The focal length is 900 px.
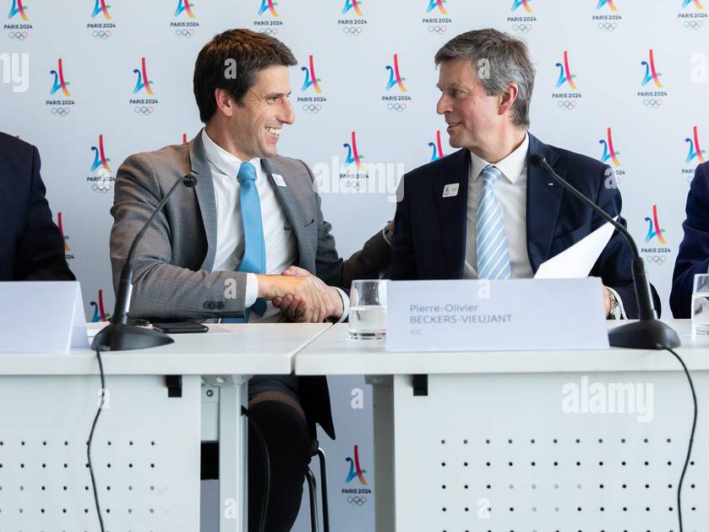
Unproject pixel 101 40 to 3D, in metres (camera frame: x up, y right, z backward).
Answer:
(0.79, -0.89, -3.11)

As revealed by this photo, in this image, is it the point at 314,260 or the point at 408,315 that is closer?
the point at 408,315

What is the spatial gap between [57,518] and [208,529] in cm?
104

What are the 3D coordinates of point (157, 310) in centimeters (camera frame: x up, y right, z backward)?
(-11, -49, -223)

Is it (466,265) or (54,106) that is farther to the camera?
(54,106)

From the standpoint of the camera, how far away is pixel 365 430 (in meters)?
3.07

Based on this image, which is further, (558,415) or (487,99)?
(487,99)

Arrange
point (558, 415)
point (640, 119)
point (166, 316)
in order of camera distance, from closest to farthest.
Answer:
point (558, 415)
point (166, 316)
point (640, 119)

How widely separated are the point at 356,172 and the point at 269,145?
56 centimetres

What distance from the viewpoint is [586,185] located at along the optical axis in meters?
2.35

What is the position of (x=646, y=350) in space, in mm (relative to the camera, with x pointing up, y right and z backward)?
(-118, 408, -1264)

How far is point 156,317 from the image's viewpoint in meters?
2.24

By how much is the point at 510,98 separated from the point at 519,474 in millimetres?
1397

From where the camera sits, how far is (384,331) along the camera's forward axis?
1.50 metres

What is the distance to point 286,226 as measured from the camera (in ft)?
8.42

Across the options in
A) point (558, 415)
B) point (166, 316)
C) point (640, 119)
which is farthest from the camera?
point (640, 119)

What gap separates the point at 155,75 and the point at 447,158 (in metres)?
1.18

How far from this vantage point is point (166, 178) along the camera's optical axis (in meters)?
2.46

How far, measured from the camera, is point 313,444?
2135 millimetres

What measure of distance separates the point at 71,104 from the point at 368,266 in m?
1.24

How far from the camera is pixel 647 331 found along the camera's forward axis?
1.28 m

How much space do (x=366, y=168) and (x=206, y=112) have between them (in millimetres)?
682

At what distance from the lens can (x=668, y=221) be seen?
306cm
